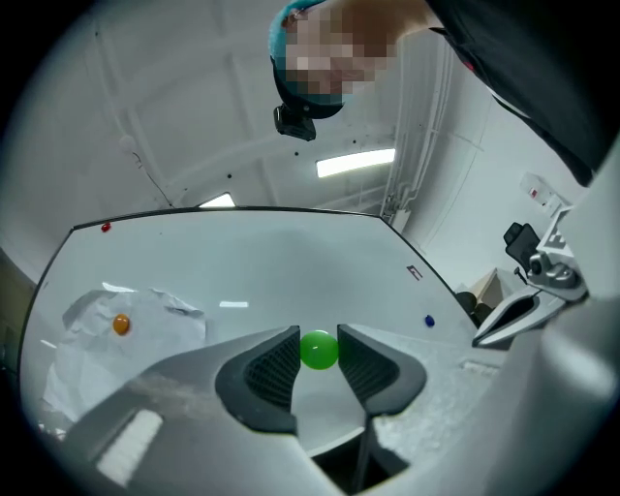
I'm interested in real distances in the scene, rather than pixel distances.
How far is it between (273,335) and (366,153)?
2.017m

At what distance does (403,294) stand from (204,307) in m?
0.408

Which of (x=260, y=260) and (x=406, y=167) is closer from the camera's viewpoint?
(x=260, y=260)

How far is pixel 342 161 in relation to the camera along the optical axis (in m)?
1.511

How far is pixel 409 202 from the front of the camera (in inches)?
111.04

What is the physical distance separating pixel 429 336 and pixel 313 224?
0.413 meters

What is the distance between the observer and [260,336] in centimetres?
8.2

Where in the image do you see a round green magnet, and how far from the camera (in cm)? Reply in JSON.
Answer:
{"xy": [319, 350], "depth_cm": 10.0}

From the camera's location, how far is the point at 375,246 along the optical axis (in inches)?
17.58

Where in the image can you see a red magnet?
[104, 228]

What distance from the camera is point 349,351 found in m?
0.089

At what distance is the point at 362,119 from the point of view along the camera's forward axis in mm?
1851

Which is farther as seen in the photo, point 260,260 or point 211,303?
point 260,260

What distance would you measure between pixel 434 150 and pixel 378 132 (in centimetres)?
112.9

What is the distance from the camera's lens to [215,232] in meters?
0.284

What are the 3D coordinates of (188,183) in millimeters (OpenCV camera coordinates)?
(-1774, -945, 1590)

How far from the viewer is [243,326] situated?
17.5 centimetres

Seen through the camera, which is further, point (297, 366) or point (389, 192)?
point (389, 192)

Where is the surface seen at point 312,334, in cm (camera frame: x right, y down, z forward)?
(-0.1, 6.7, 10.6)
